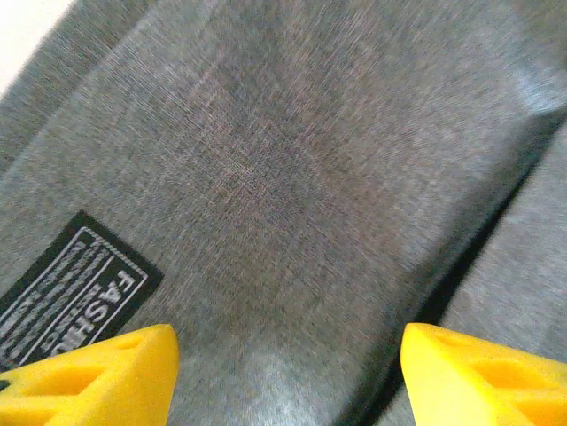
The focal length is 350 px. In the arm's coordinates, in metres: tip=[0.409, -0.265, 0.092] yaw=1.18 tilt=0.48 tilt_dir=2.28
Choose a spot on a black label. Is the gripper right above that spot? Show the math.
Black label: pixel (89, 281)
Where the gripper would land: (270, 309)
Gap right in the picture ≈ -0.059 m
Gap up in the picture ≈ 0.014 m
Picture right, in the arm's axes = (cos(yaw), sin(yaw)) = (cos(1.18), sin(1.18)) = (0.381, 0.925)
Picture up, in the arm's axes = (-sin(yaw), cos(yaw)) = (-0.925, 0.381)
Move = gap right × picture right + gap up × picture up = -0.059 × (0.381, 0.925) + 0.014 × (-0.925, 0.381) = (-0.035, -0.049) m
Target = tip + move = (0.409, -0.265) + (-0.035, -0.049) = (0.374, -0.314) m
Length of the move = √((-0.035)² + (-0.049)²) = 0.060 m
Lined up (within 0.02 m)? 0.060 ≥ 0.02, so no
